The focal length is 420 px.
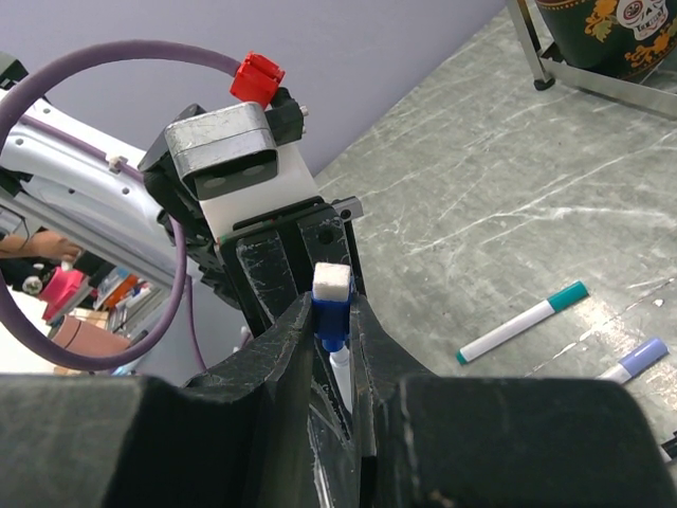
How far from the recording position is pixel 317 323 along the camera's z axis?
5.58 inches

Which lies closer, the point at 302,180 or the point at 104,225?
the point at 302,180

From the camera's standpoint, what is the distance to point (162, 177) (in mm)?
247

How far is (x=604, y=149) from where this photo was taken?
40.3 cm

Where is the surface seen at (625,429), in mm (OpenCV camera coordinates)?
(21, 13, 31)

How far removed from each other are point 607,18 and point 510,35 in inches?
10.76

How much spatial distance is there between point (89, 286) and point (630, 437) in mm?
1345

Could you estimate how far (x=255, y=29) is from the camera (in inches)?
24.17

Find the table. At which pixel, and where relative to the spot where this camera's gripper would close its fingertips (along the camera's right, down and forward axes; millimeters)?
[476,159], offset (164, -132, 360)

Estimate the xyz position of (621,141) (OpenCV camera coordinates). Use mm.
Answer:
(264, -107, 396)

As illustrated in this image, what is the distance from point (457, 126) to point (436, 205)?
0.445 feet

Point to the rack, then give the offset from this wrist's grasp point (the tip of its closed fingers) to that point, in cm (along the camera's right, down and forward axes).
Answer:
(614,88), offset (26.3, -17.6, 24.7)

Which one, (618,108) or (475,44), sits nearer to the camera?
(618,108)

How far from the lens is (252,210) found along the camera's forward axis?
0.211 metres

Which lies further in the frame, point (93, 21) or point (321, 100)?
point (321, 100)

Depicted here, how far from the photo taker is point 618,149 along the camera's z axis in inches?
15.45

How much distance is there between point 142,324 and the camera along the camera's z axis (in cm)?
86.6

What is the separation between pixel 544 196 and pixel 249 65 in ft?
1.114

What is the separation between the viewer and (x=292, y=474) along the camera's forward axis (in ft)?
0.288
